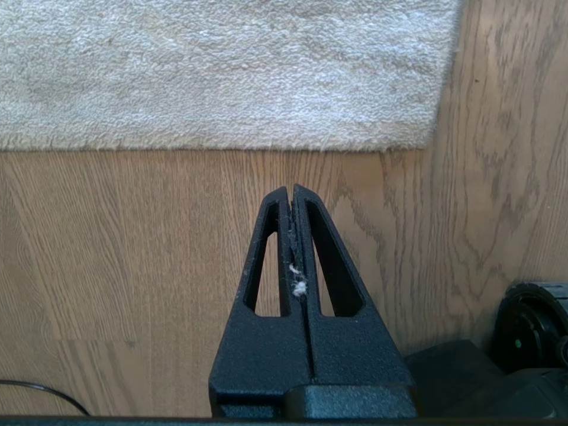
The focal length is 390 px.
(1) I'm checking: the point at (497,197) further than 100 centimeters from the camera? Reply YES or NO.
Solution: NO
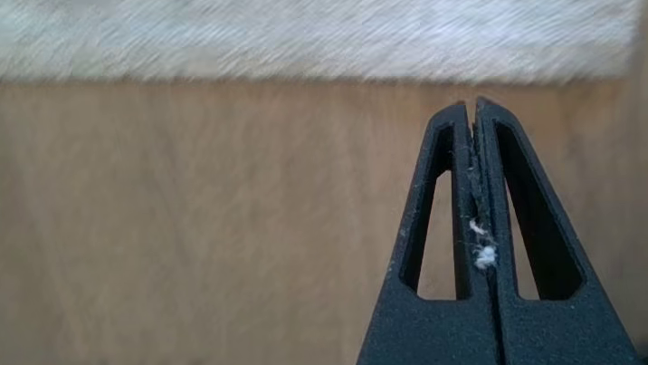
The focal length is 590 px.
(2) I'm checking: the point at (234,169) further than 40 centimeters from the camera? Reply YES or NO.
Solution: YES
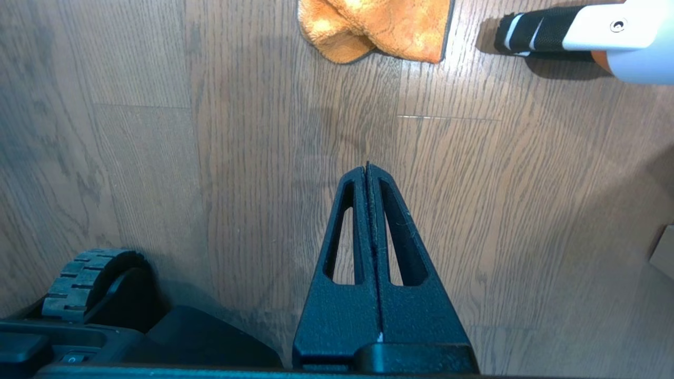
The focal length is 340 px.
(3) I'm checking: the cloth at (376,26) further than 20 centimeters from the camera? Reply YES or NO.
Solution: YES
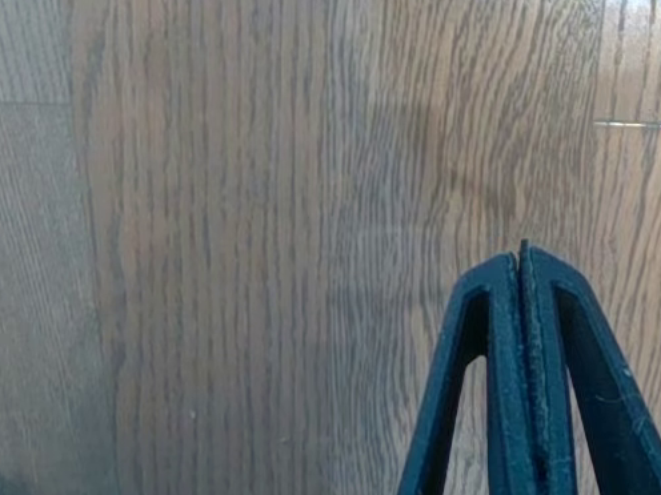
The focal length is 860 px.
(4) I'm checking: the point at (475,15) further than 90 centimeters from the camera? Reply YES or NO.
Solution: NO
